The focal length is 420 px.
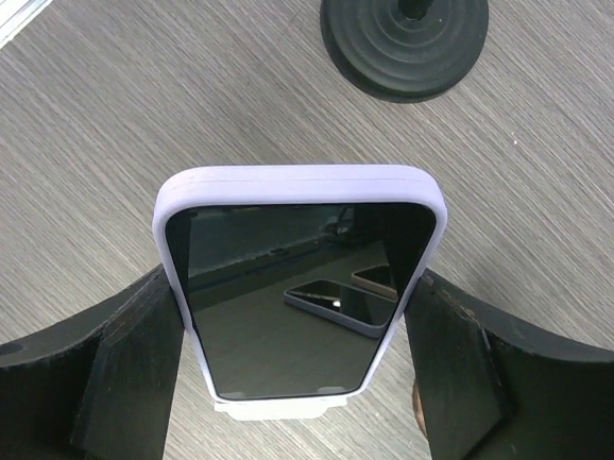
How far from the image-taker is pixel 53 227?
26.0 cm

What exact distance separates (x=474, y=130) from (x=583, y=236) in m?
0.11

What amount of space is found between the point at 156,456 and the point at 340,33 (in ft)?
0.81

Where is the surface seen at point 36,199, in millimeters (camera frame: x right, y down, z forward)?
(-170, -19, 259)

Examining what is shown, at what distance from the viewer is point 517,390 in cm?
6.9

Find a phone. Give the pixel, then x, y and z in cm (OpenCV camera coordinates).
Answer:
(296, 285), at (-0.3, 1.7, 12.7)

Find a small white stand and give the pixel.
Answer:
[284,409]

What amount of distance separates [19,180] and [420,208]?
0.854 feet

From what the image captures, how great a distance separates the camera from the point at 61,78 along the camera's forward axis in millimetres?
260

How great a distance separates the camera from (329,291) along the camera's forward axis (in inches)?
5.18

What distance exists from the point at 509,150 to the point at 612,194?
84mm

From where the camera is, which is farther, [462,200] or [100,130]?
[462,200]

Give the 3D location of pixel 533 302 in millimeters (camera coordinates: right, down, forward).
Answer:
(159, 51, 291)

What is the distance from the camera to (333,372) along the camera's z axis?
184mm

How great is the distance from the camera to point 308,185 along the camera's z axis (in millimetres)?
98

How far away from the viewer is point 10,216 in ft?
0.84

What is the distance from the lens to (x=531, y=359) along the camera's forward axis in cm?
6.5

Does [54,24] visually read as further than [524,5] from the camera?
No

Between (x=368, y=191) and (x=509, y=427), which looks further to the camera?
(x=368, y=191)
